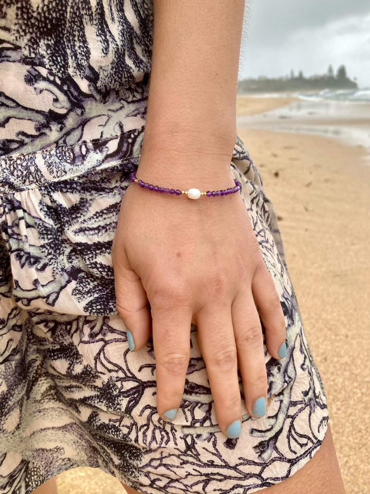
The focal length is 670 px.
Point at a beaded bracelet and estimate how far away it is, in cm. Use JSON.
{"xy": [186, 193], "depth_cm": 38.2}
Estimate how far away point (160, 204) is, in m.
0.386
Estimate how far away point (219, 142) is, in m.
0.392
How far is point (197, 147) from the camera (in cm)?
38.5
